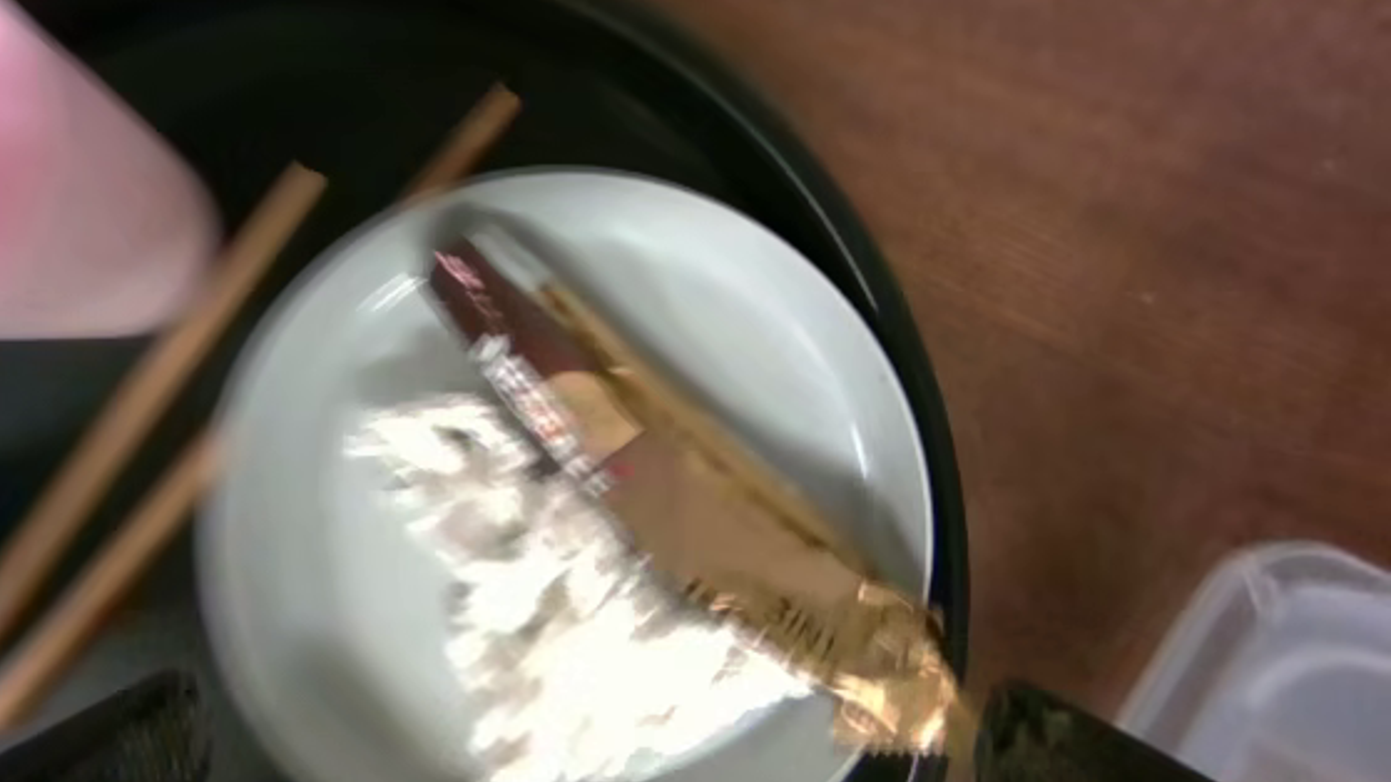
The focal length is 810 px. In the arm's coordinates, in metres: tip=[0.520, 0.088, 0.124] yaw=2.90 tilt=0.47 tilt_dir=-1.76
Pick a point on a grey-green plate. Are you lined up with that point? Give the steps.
Grey-green plate: pixel (795, 325)
Where the gripper would land: (600, 586)
Offset right in the image ≈ 0.049 m
Offset up in the image ≈ 0.065 m
Image right, in the arm's axes = (cos(yaw), sin(yaw)) = (cos(2.90), sin(2.90)) = (-0.971, 0.239)
Image up, in the arm's axes = (-sin(yaw), cos(yaw)) = (-0.239, -0.971)
Move = offset right · image right + offset up · image up = 0.049 · (-0.971, 0.239) + 0.065 · (-0.239, -0.971) = (-0.063, -0.051) m
Goal = tip + move = (0.520, 0.088) + (-0.063, -0.051) = (0.457, 0.037) m
Length of the move = √((-0.063)² + (-0.051)²) = 0.081 m
Lined up (within 0.02 m)? 0.081 ≥ 0.02, so no
